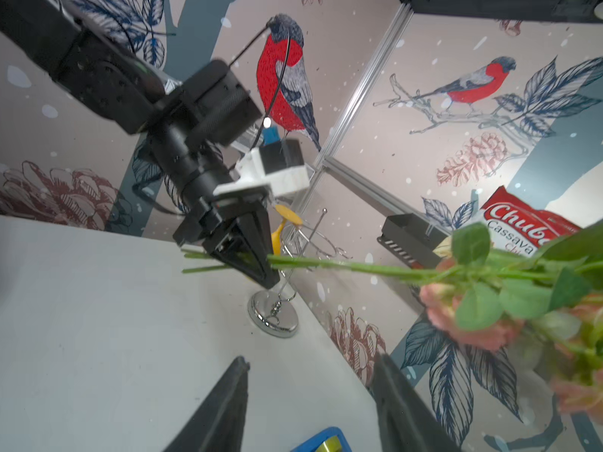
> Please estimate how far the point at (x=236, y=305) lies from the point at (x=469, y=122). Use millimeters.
758 mm
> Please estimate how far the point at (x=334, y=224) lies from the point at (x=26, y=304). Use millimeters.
731 mm
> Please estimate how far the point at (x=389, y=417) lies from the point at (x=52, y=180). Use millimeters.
794 mm
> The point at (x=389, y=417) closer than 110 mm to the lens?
yes
